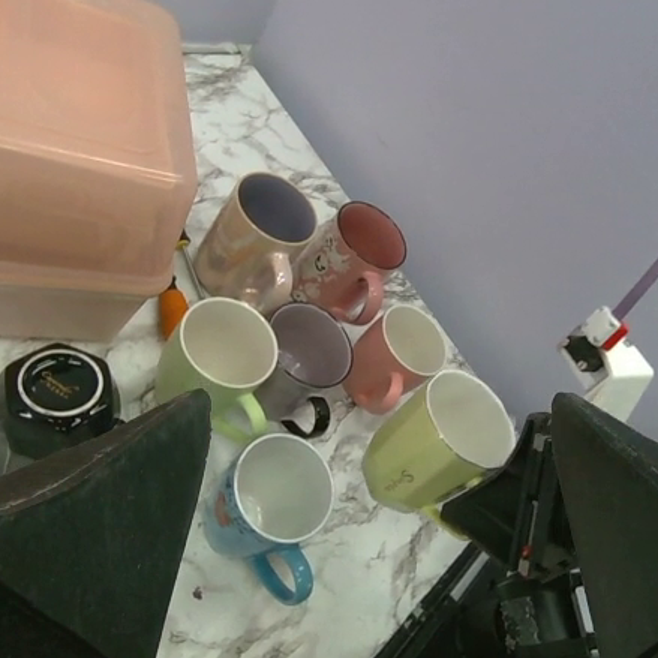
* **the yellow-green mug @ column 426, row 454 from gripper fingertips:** 26.6 centimeters
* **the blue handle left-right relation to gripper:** Left
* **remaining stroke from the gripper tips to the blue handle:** 6.7 centimeters
